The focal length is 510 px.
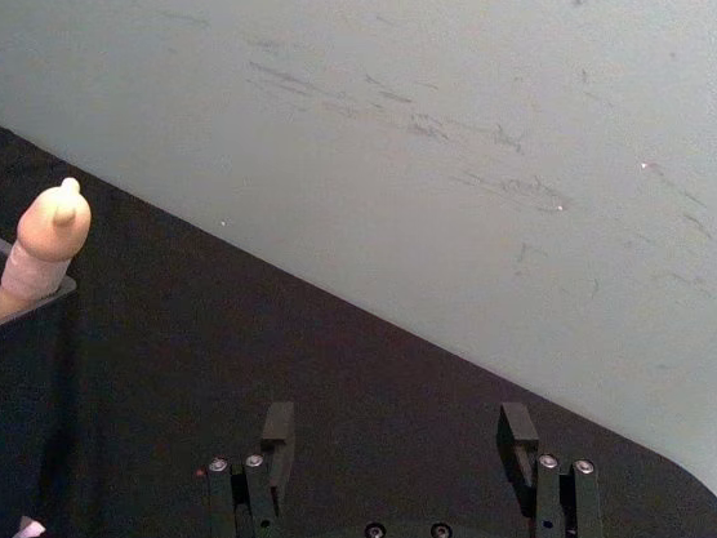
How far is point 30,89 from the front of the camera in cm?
48.7

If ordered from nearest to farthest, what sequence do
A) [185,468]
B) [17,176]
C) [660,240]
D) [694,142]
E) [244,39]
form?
[185,468] < [694,142] < [660,240] < [244,39] < [17,176]

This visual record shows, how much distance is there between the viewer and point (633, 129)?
340 millimetres

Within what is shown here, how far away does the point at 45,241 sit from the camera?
0.461ft

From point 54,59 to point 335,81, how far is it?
0.275m

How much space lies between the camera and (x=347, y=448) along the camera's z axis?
335 millimetres

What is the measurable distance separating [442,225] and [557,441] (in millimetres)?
194

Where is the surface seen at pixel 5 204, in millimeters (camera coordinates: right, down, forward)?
(-280, -51, 407)

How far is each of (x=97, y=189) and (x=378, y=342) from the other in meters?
0.292

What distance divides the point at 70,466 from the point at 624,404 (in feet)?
1.320

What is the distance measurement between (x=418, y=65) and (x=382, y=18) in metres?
0.042

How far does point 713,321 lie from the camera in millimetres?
371

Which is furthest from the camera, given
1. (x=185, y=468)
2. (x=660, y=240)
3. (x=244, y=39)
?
(x=244, y=39)

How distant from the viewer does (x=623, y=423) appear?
16.72 inches

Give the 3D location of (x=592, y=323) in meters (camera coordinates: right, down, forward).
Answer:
(0.188, 0.043, 0.401)

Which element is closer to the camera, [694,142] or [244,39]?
[694,142]

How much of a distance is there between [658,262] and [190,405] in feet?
1.124

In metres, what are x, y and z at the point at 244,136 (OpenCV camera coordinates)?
(-0.097, -0.114, 0.435)

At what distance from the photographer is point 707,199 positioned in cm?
34.2

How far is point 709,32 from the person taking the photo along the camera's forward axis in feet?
1.007

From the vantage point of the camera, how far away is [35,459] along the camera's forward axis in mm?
203

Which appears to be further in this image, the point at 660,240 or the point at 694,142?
the point at 660,240

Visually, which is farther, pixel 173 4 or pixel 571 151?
pixel 173 4
